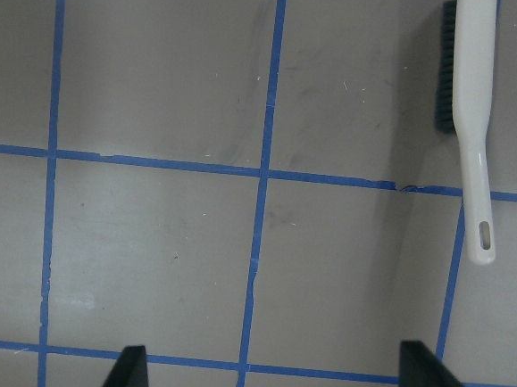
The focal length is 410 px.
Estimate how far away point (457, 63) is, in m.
0.42
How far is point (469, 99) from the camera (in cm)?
41.8
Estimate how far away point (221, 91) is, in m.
0.47
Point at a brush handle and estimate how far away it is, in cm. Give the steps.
Pixel: (480, 240)
Edges: (473, 143), (481, 264)
Size in the image = √((481 - 473)² + (264 - 143)²) = 121 px
Real size ≈ 12.2 cm
Distance = focal length · real size / size in the image = 410 · 12.2 / 121 = 41.3 cm
